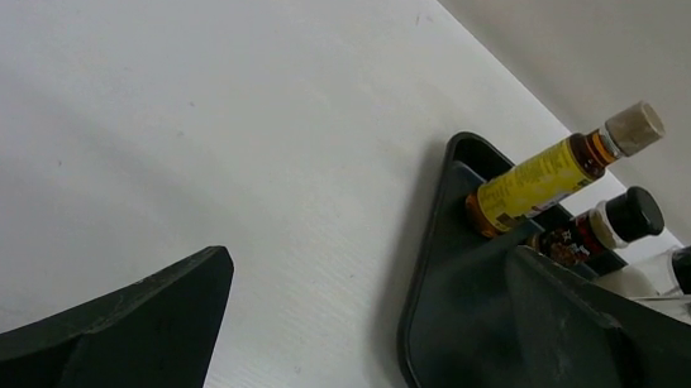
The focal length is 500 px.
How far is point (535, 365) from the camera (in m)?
0.121
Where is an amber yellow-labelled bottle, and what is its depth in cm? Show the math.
Pixel: (566, 167)
Endpoints: (470, 222), (657, 116)
Size in pixels = sqrt((657 - 470)**2 + (222 - 116)**2) = 215 px
True size ~ 15.1 cm
Depth = focal length * true size / size in pixels = 500 * 15.1 / 215 = 35.1 cm
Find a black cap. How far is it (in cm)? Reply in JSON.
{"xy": [634, 214], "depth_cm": 36.0}
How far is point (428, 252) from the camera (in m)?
0.324
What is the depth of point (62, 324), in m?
0.086
